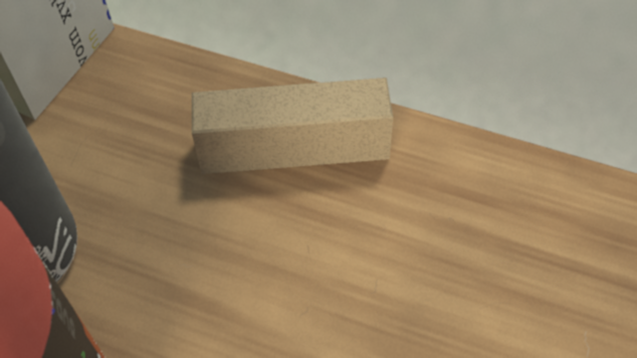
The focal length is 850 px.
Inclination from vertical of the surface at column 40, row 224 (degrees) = 0
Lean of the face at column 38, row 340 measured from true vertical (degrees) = 0
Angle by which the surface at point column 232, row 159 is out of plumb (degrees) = 0
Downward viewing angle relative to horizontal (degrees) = 58
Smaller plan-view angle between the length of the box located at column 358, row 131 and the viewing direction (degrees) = 87
